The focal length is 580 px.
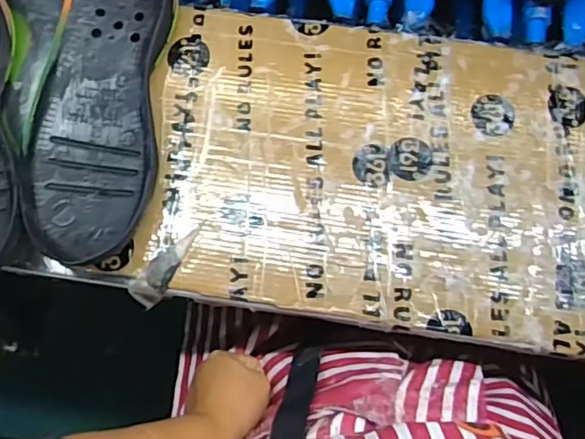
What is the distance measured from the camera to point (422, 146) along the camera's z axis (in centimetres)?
45.7

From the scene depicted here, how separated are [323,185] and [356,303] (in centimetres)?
9.2

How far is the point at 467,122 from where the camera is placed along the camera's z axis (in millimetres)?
461

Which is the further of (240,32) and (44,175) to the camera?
(240,32)

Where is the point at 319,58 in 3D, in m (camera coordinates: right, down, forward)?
(0.022, -0.131, 0.465)

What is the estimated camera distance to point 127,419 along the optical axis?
114.0 centimetres

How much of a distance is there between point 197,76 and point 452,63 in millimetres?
207

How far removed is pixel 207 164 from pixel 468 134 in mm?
206

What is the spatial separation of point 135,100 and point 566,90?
1.116 ft

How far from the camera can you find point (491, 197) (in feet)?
1.481

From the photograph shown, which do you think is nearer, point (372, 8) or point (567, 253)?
point (567, 253)

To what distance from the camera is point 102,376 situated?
3.721 ft

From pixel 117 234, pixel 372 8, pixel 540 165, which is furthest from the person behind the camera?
pixel 372 8

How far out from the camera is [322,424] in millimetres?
423

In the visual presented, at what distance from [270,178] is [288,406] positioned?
17.3cm

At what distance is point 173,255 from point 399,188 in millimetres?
180

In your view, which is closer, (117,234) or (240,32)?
(117,234)

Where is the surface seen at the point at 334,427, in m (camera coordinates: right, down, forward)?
(0.029, 0.144, 0.418)

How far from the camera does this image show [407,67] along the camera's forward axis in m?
0.466

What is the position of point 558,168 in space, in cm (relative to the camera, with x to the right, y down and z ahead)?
(20.6, -4.0, 45.7)

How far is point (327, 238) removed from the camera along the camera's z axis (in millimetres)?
441

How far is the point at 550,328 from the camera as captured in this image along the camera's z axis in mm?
431

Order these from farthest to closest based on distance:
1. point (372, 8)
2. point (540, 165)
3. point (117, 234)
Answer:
point (372, 8) → point (540, 165) → point (117, 234)
